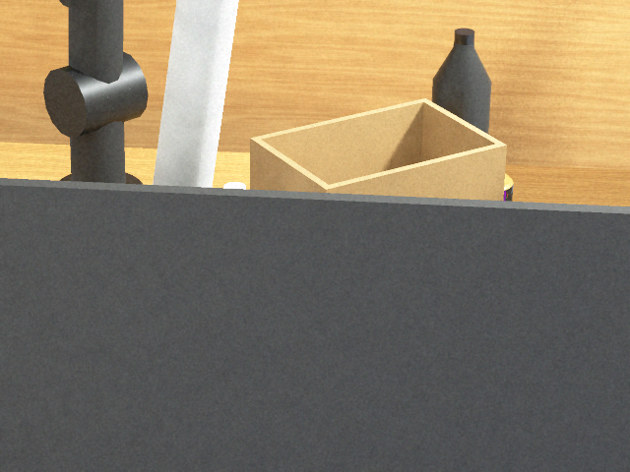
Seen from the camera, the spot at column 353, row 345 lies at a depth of two hundred fifty-five centimetres.
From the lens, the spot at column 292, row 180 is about two hundred eighty-eight centimetres away.
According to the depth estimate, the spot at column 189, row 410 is two hundred sixty-one centimetres from the camera.
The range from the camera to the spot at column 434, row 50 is three hundred forty-eight centimetres.
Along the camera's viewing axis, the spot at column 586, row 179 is three hundred thirty-nine centimetres out.
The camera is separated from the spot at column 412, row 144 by three hundred eleven centimetres.
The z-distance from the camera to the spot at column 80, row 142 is three hundred eighteen centimetres.
